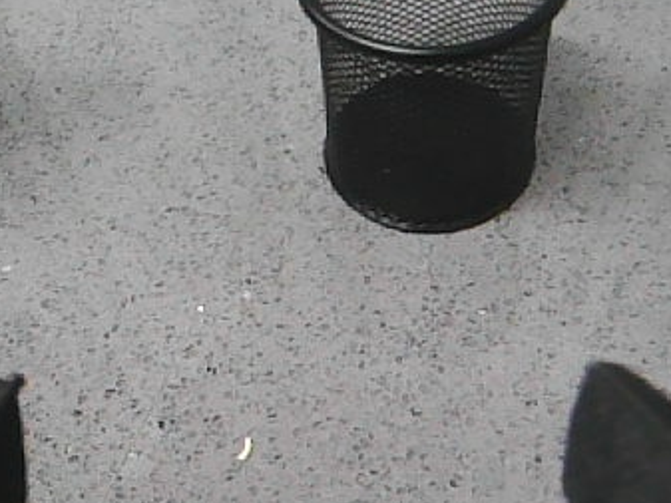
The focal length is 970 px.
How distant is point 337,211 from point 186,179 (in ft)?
0.21

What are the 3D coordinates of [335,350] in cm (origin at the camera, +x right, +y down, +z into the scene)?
(0.0, 3.4, 33.6)

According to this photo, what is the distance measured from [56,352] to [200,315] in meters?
0.05

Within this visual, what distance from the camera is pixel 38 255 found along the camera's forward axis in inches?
14.44

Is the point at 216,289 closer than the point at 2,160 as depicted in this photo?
Yes

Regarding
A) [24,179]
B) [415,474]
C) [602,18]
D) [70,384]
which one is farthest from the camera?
[602,18]

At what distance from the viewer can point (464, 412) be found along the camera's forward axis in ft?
1.05

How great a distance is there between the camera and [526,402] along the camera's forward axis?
0.32 m

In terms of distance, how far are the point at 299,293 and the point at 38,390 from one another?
0.10 m

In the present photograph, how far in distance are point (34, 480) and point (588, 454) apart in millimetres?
244

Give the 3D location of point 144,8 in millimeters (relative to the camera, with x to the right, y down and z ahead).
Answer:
(-89, -113, 445)

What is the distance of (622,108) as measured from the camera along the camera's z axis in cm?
39.1

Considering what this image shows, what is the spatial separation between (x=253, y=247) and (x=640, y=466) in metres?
0.27

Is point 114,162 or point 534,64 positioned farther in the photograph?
point 114,162

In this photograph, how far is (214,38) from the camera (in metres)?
0.43

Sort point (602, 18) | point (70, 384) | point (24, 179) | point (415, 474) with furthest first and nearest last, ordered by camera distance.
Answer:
point (602, 18) > point (24, 179) > point (70, 384) > point (415, 474)

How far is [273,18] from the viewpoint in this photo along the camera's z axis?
43.5cm

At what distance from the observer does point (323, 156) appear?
0.39 meters

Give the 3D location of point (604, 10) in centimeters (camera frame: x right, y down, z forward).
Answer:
(11.7, -10.5, 42.4)

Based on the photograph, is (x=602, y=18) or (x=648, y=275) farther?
(x=602, y=18)

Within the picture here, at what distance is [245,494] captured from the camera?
0.31m

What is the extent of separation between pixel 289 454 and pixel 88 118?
6.94 inches

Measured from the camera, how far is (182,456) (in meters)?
0.32
